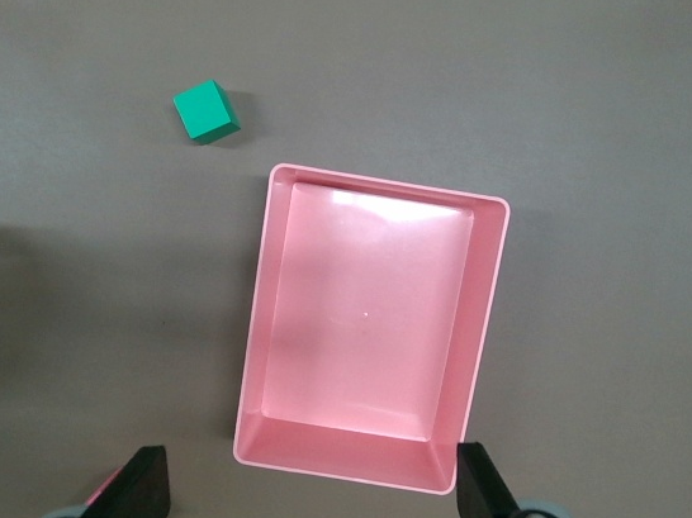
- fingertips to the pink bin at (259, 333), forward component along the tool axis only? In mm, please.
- 380mm from the fingertips.
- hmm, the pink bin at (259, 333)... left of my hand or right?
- Left.
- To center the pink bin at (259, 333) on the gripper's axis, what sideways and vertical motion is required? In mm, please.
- Move the gripper 81mm to the left and 52mm down.
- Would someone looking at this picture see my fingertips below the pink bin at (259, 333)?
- Yes.
